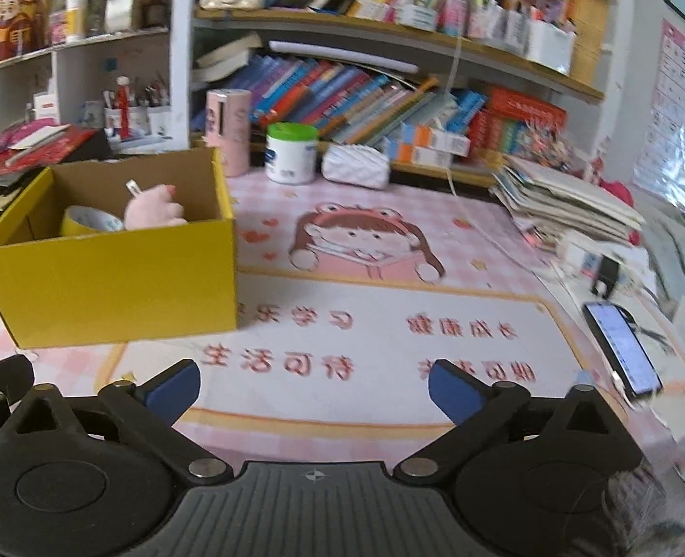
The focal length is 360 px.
Measure the straight-line distance from the spot at (98, 49) to the spot at (228, 442).
A. 60.2 centimetres B. 210.7 centimetres C. 112.7 centimetres
=> C.
Tell me the distance from the camera to the spot at (193, 489).
A. 7.6 centimetres B. 4.8 centimetres
=> B.
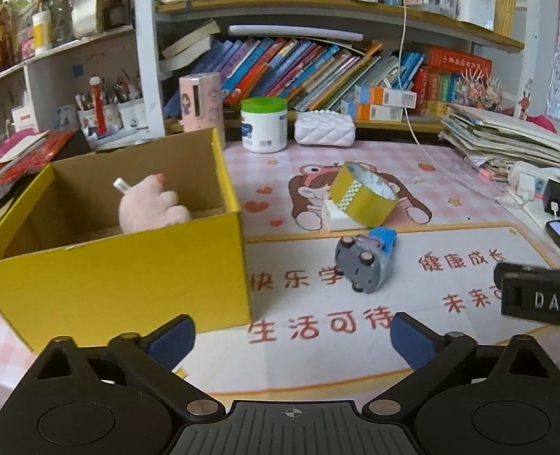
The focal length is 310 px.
Measure the straight-line distance from the spot at (412, 305) to the spot at (289, 122).
A. 104.6 centimetres B. 49.8 centimetres
=> B.
Tell me the distance from the camera to the spot at (322, 22).
A. 103.3 centimetres B. 63.8 centimetres
=> B.
